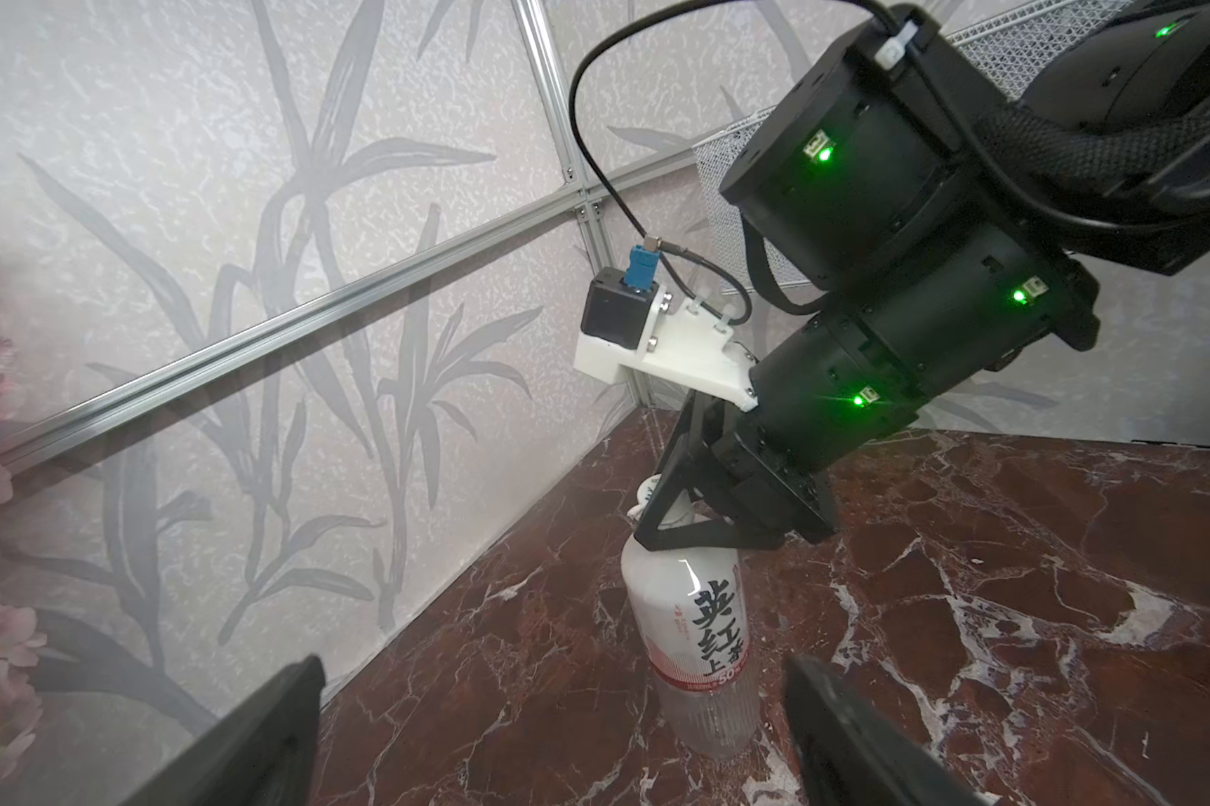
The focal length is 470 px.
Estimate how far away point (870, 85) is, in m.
0.157
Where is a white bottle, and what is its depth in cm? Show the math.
Pixel: (685, 588)
Endpoints: (647, 652), (750, 635)
Apparent size = sqrt((750 - 647)^2 + (652 - 635)^2) = 104 px
Physical size: about 6.9 cm
Depth = focal length * physical size / apparent size = 470 * 6.9 / 104 = 31.2 cm
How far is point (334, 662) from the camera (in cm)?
61.2
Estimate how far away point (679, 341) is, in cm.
24.2
